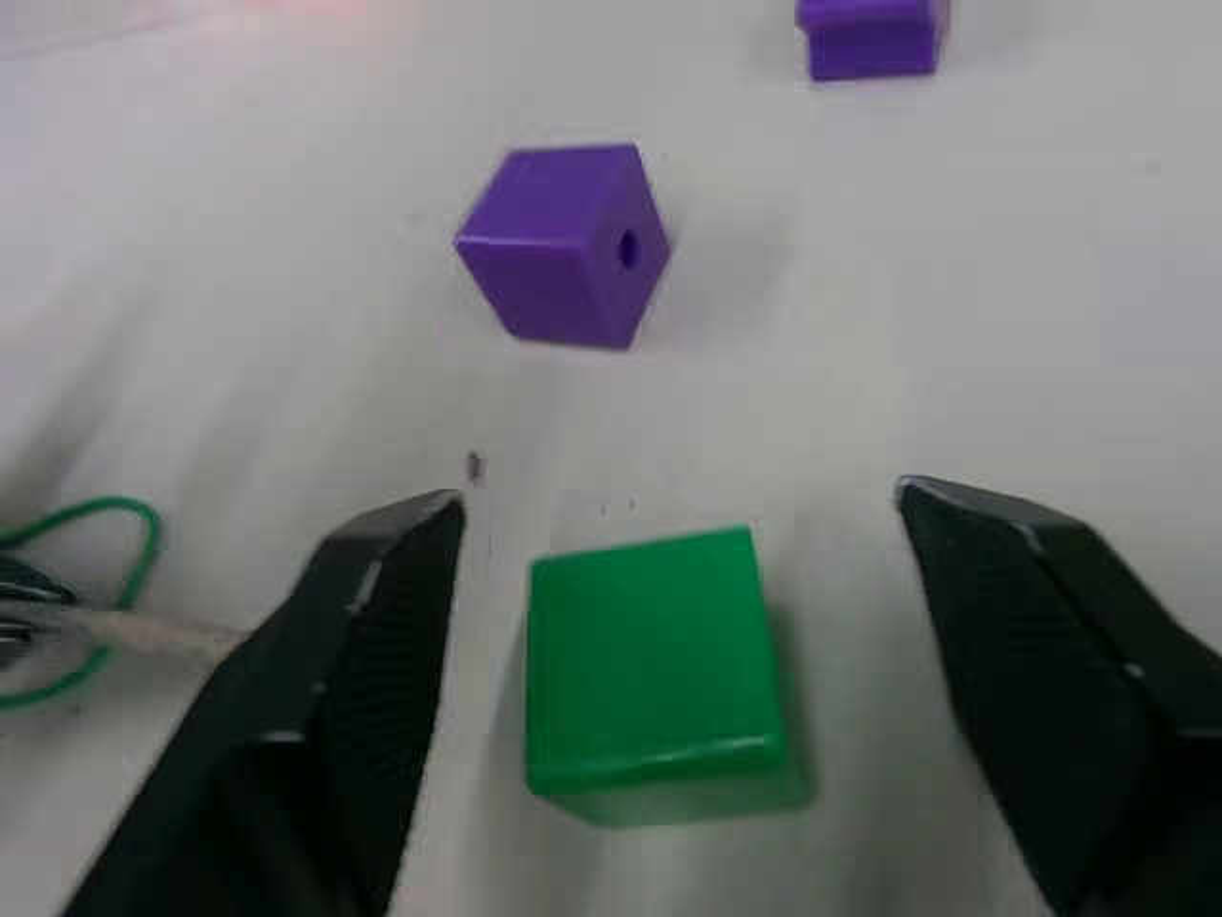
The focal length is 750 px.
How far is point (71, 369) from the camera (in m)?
0.229
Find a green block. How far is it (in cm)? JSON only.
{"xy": [653, 660], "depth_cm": 9.0}
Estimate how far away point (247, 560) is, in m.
0.160
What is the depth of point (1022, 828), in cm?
7.3
